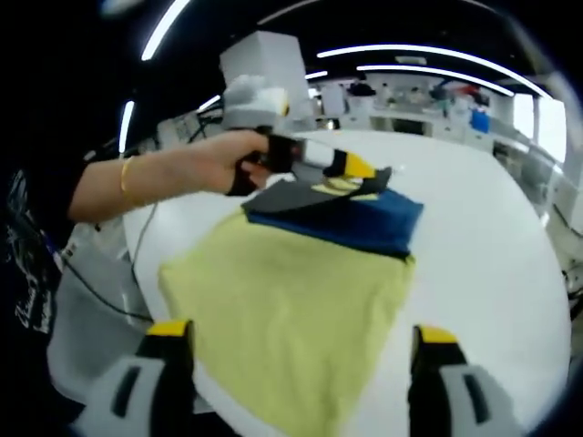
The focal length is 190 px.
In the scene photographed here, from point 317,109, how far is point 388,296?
9.066 feet

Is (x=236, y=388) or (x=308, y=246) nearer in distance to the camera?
(x=236, y=388)

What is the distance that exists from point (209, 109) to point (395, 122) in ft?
17.731

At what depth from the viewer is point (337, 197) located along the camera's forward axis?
371 mm

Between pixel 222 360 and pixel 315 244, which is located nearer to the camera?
pixel 222 360

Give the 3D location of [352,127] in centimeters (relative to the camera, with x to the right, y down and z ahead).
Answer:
(67.0, -138.1, 207.2)

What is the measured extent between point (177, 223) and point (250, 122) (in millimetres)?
412

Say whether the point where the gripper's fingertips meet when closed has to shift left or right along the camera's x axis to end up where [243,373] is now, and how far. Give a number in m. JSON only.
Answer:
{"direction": "left", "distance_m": 0.066}

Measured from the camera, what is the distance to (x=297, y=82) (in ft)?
8.015

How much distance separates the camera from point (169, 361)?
0.056m

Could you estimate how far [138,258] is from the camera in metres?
0.363

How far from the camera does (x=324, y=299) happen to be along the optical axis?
203mm

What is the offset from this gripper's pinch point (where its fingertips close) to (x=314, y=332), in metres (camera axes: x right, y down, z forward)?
(0.005, 0.041, 0.047)

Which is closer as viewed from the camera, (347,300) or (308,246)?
(347,300)

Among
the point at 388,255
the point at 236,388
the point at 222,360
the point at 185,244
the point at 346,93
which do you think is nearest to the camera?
the point at 236,388

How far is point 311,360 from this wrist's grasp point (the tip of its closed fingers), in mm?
65

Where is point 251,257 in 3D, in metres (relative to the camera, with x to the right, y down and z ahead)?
(-0.071, 0.031, 0.283)

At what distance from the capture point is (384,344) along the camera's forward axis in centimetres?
14.9

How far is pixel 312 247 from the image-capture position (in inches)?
10.84

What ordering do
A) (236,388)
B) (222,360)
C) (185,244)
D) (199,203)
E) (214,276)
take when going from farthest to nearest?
1. (199,203)
2. (185,244)
3. (214,276)
4. (222,360)
5. (236,388)

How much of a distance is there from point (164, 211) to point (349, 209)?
62.4 centimetres

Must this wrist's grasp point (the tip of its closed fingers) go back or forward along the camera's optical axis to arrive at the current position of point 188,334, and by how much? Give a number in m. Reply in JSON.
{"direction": "back", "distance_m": 0.046}

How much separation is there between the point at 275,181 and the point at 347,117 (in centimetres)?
213.2

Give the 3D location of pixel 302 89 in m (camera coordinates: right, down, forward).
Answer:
(0.068, -2.519, 2.586)

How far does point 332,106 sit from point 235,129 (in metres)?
2.507

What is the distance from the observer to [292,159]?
182 millimetres

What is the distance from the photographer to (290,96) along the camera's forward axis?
243.4 cm
